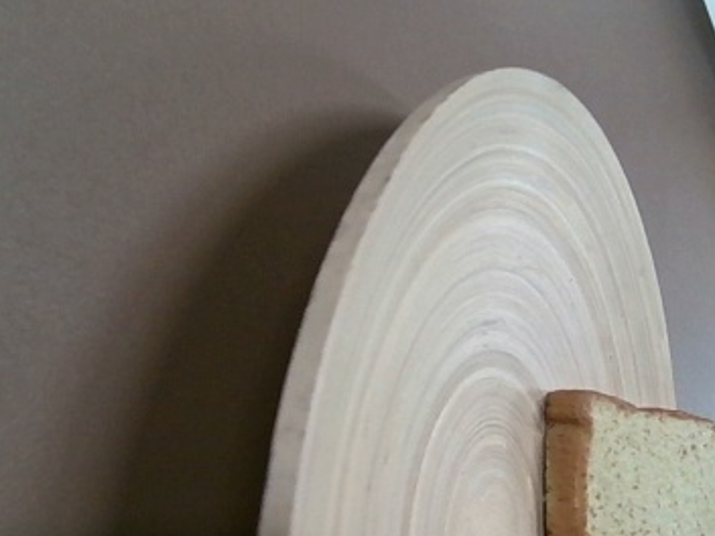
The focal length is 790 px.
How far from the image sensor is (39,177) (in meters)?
0.14

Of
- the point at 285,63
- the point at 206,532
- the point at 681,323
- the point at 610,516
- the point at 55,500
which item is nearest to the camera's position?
the point at 55,500

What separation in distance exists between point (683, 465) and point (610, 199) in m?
0.12

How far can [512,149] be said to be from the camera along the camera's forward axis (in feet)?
0.78

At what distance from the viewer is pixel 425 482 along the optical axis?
0.705ft

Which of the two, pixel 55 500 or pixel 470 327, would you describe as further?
pixel 470 327

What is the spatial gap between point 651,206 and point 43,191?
0.46 m

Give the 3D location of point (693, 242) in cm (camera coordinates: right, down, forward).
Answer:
(27.7, -2.1, 64.3)

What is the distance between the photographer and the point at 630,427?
0.993 feet

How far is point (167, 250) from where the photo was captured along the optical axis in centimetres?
16.6

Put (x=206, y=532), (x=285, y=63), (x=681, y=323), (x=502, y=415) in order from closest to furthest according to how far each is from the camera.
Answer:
(x=206, y=532)
(x=285, y=63)
(x=502, y=415)
(x=681, y=323)

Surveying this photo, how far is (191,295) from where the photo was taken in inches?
6.70

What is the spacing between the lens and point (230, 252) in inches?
7.15

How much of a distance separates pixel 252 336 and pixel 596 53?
0.33 meters

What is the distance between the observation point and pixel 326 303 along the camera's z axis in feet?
0.47

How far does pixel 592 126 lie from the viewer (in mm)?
276

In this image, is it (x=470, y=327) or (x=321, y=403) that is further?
(x=470, y=327)

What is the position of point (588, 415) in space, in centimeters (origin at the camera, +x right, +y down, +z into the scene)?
(8.6, 5.5, 28.5)

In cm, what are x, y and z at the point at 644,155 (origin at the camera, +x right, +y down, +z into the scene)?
(18.9, -7.4, 52.1)

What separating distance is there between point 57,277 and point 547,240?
179mm

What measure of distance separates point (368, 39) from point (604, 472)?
176 millimetres

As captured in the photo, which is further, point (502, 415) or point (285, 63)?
point (502, 415)
